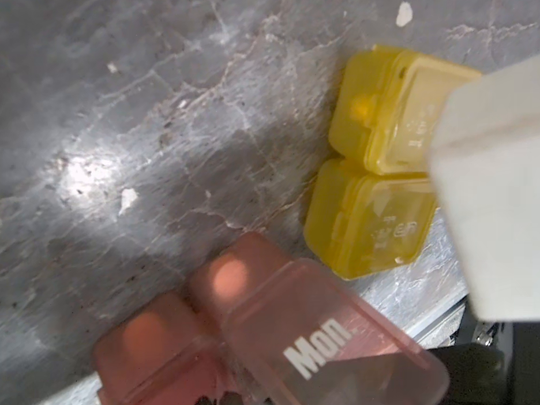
What's the distance from my viewpoint to the spot at pixel (510, 404) in centimeters?

approximately 9.6 centimeters

Roughly how far is the tiny amber pillbox at (372, 159) from the spot at pixel (334, 369) in the actual scene in centimeters?

approximately 4.9 centimeters

which of the tiny amber pillbox at (372, 159) and the spot at pixel (334, 369) does the camera see from farther away

the tiny amber pillbox at (372, 159)

How far is the spot at pixel (510, 404) located from the spot at pixel (237, 60) in centimeters?

approximately 9.6 centimeters

